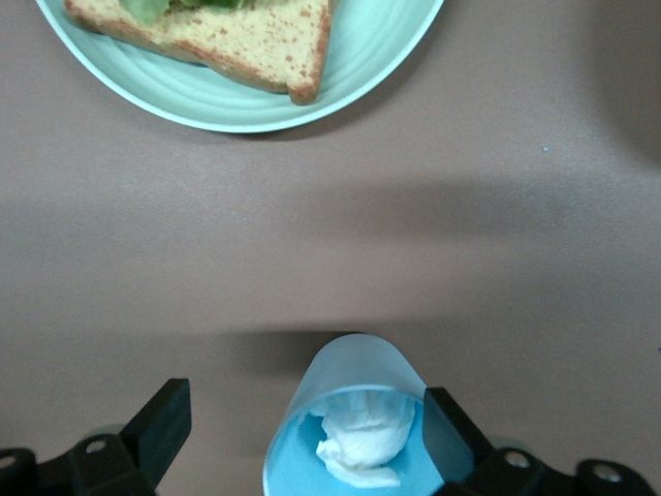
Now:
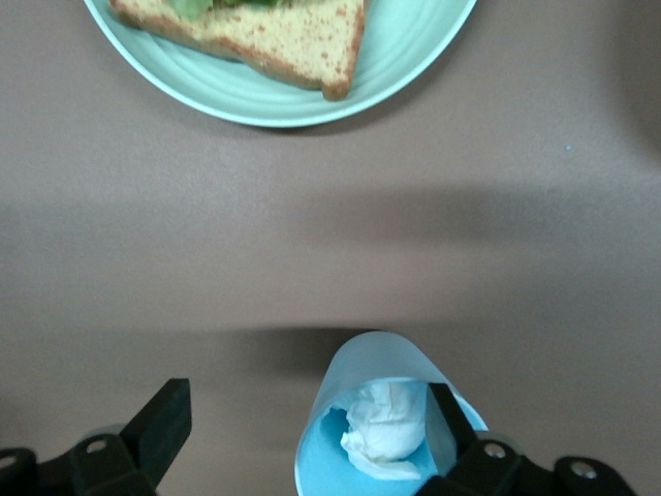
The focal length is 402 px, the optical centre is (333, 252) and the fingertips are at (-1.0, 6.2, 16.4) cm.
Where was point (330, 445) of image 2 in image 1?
[306, 453]
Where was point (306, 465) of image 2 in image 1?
[278, 474]
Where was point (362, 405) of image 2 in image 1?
[337, 412]
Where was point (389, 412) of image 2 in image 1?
[366, 418]
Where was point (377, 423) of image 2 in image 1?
[354, 429]
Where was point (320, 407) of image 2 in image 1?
[293, 414]
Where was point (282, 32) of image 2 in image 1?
[245, 35]
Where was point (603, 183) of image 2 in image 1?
[582, 184]
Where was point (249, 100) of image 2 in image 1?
[216, 106]
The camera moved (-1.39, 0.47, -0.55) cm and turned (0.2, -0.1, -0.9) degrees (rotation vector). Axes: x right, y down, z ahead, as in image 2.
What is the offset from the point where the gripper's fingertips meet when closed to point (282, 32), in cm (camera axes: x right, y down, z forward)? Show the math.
In image 1: (245, 35)
Lens distortion: small
Without the rotation = (245, 35) rotated by (-0.2, 0.1, 0.9) degrees = (249, 36)
Parallax in x = 249 − 282 = -33 px
Pixels from centre = 249 − 333 = -84 px
Depth = (focal length × move right − pixels from centre × move ahead) ÷ parallax = (402 × (-1.39) − (-84) × (-0.55)) ÷ (-33) = (-558.78 − 46.2) ÷ (-33) = -604.98 ÷ (-33) = 18.3 cm
Right of the camera = (x − centre x) × depth ÷ focal length = (282 − 333) × 18.3 ÷ 402 = -2.3 cm
Down from the camera = (y − centre y) × depth ÷ focal length = (32 − 252) × 18.3 ÷ 402 = -10.0 cm
Offset = (right, down, depth) − fingertips = (-2.3, -10.0, 18.3) − (-1.0, 6.2, 16.4) = (-1.3, -16.2, 1.9) cm
Between the fingers? no
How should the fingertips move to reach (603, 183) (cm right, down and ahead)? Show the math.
In image 1: (582, 184)
Lens distortion: small
Without the rotation = (582, 184) rotated by (-0.2, 0.1, 0.9) degrees = (584, 189)
Parallax in x = 584 − 603 = -19 px
Pixels from centre = 584 − 333 = 251 px
Depth = (focal length × move right − pixels from centre × move ahead) ÷ parallax = (402 × (-1.39) − 251 × (-0.55)) ÷ (-19) = (-558.78 − (-138.05)) ÷ (-19) = -420.73 ÷ (-19) = 22.1 cm
Right of the camera ≈ 15.0 cm
Down from the camera ≈ -3.9 cm
Offset = (right, down, depth) − fingertips = (15.0, -3.9, 22.1) − (-1.0, 6.2, 16.4) = (16.0, -10.1, 5.7) cm
Between the fingers? no
